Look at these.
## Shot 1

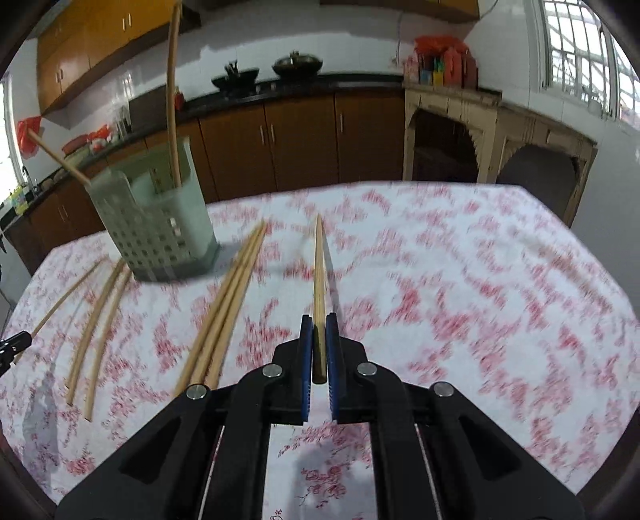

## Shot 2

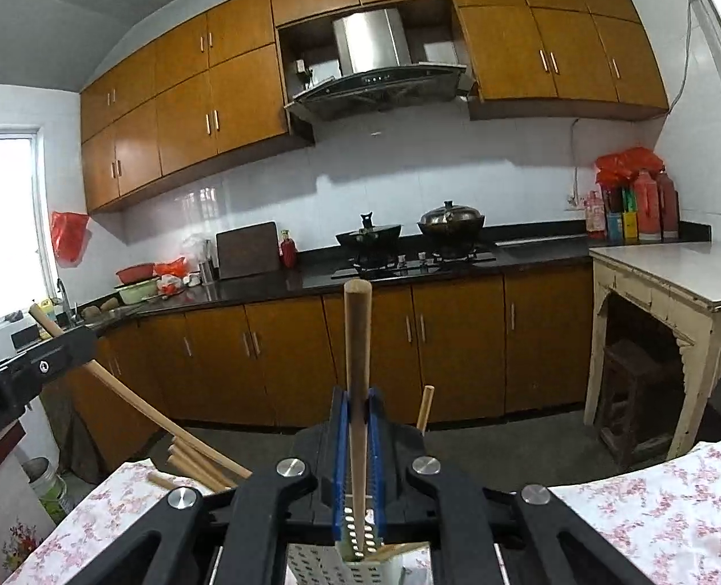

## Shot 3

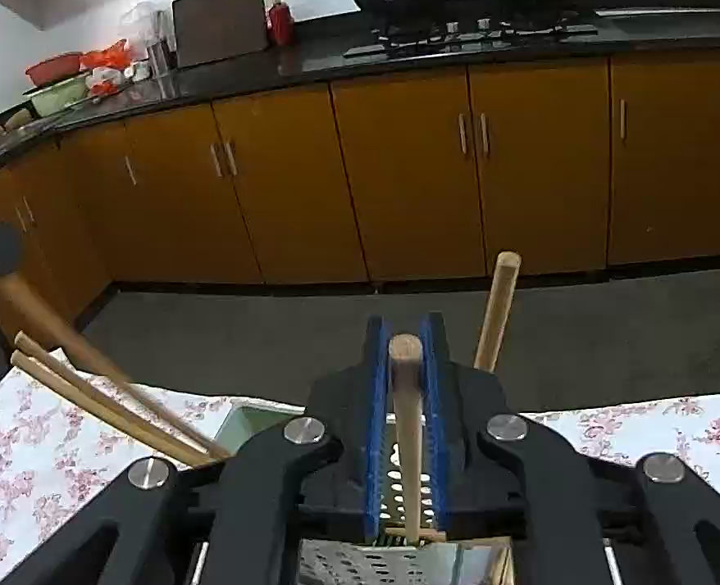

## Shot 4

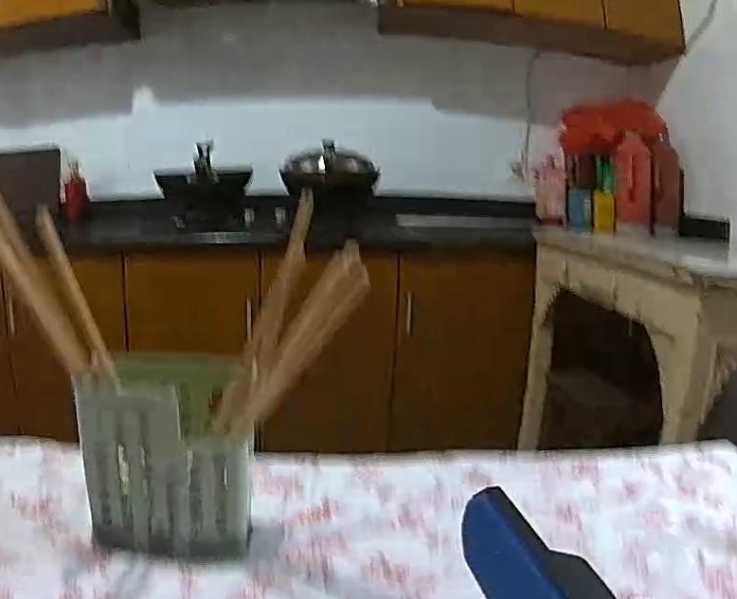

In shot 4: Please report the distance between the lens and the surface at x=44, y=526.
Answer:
about 41.1 cm
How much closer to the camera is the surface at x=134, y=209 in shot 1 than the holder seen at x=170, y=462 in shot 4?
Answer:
19.1 cm
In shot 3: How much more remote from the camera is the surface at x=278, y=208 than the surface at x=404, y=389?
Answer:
about 145.7 cm
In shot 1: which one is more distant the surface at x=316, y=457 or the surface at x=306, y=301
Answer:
the surface at x=306, y=301
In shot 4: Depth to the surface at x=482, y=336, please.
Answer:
about 169.0 cm
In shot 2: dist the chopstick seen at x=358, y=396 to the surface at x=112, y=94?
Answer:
about 265.8 cm
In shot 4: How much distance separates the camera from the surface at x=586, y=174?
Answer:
about 210.7 cm
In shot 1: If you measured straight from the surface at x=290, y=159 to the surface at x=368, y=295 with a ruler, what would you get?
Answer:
about 129.2 cm
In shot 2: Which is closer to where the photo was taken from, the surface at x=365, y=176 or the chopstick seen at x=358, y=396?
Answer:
the chopstick seen at x=358, y=396
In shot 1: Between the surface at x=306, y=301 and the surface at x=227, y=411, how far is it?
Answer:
about 16.4 cm
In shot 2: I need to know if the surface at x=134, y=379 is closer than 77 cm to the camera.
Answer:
no
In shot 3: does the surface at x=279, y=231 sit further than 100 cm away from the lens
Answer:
yes
